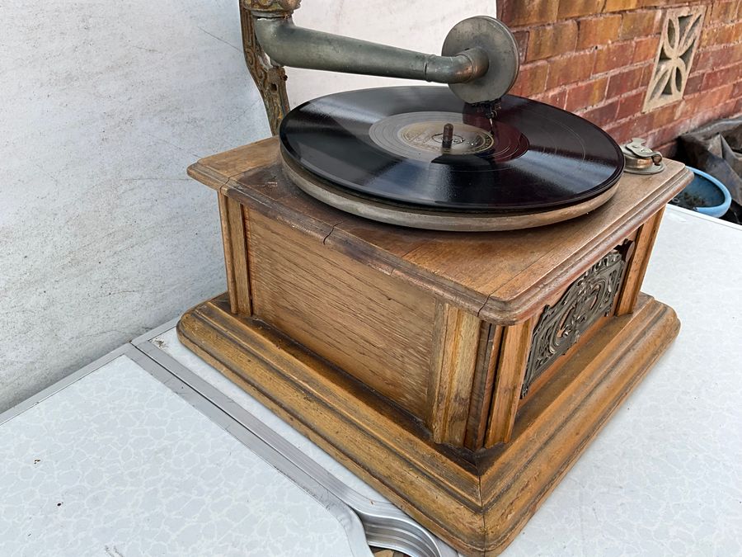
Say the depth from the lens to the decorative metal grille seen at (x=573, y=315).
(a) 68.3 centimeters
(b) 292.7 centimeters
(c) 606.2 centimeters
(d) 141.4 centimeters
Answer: a
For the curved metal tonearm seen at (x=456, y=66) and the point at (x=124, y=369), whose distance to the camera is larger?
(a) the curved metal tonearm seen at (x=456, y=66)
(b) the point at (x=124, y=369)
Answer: b
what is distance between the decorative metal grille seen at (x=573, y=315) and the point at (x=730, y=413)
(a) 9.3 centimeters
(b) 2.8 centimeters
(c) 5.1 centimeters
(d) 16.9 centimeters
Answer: d
